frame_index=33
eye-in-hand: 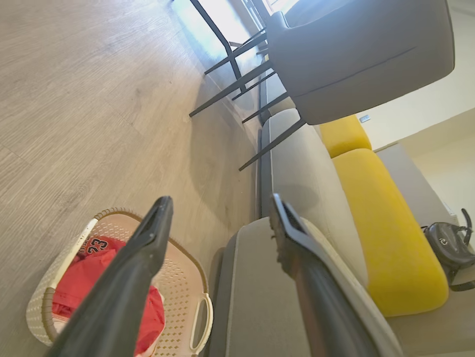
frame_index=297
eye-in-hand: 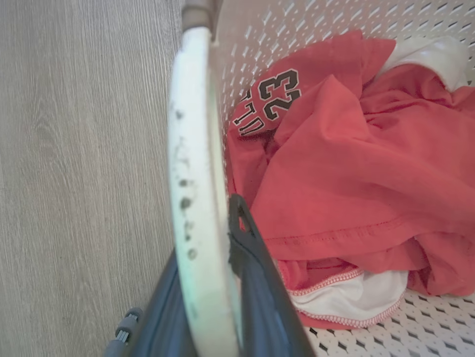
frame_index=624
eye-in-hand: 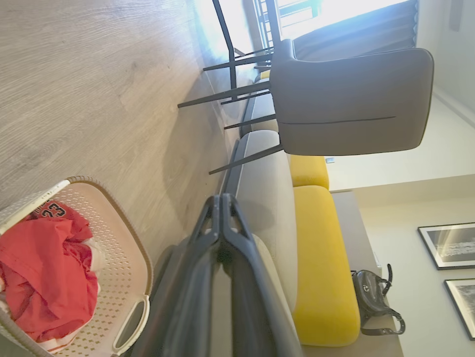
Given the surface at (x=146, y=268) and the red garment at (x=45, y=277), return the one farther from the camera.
surface at (x=146, y=268)
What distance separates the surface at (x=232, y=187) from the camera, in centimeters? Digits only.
135.7
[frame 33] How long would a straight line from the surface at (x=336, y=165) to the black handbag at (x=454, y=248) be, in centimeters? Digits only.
90.2
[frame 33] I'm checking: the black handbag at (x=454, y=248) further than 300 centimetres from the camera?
No.
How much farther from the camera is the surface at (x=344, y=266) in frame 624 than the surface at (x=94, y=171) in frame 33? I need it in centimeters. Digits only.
101.5
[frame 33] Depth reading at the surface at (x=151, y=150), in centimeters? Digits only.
78.6
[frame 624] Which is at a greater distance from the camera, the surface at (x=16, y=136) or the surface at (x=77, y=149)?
surface at (x=77, y=149)
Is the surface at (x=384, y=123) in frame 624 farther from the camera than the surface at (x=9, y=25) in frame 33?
Yes.
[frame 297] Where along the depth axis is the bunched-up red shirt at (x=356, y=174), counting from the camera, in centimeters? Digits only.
13.7
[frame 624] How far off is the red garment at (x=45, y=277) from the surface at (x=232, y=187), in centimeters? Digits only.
103.1
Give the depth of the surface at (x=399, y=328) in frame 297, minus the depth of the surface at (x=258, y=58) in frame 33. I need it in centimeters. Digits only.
-208.1
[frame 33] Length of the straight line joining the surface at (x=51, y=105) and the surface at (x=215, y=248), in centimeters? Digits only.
64.1
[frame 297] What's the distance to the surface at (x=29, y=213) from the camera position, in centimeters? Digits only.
34.4
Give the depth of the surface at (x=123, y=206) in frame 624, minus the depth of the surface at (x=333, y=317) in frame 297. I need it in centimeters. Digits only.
49.7
